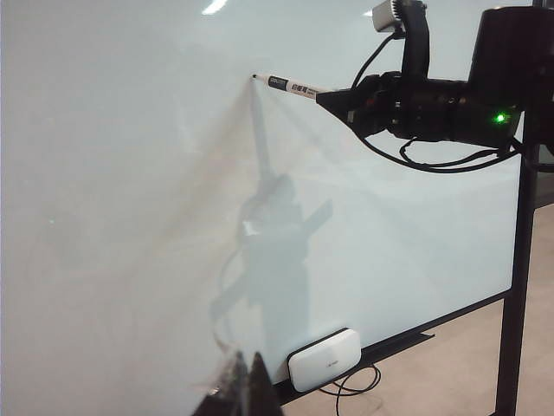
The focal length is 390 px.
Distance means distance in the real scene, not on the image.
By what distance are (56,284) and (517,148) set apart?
1.625ft

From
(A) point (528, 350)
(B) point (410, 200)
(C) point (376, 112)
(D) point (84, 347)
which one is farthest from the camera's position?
(A) point (528, 350)

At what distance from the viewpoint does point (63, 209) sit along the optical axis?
44.2 centimetres

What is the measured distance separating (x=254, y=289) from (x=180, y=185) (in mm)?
187

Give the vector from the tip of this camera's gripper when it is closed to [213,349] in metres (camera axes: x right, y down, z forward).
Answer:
(-0.092, 0.162, 0.465)

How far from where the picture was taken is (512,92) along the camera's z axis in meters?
0.324

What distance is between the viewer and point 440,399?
1474 millimetres

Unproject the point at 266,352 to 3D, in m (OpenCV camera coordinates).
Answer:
(-0.028, 0.219, 0.602)

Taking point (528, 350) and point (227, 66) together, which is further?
point (528, 350)

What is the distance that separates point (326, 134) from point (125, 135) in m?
0.275

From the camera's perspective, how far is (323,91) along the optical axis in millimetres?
440

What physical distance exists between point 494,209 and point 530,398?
1053 mm

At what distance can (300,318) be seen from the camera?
621 millimetres

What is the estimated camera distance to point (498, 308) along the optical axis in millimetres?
2048

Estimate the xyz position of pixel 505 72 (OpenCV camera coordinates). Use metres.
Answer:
(0.181, -0.111, 0.322)

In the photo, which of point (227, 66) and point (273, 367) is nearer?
point (227, 66)

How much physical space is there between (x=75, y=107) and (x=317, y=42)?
1.041 ft

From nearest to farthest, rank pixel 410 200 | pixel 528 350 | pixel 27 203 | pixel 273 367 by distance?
pixel 27 203
pixel 273 367
pixel 410 200
pixel 528 350

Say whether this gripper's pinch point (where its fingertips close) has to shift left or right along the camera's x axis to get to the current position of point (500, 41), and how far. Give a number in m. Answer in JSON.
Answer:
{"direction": "right", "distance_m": 0.184}

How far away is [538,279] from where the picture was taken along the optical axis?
2311mm

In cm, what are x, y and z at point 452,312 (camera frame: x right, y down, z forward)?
(33.7, 20.8, 79.3)

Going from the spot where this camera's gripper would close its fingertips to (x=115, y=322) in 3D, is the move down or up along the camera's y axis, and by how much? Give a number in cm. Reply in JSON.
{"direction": "down", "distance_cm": 10.4}

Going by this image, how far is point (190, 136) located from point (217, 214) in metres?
0.108

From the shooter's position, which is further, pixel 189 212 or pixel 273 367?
pixel 273 367

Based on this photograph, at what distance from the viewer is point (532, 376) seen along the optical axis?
1541 mm

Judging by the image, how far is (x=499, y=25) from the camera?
319 mm

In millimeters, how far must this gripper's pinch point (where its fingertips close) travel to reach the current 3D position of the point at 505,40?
338
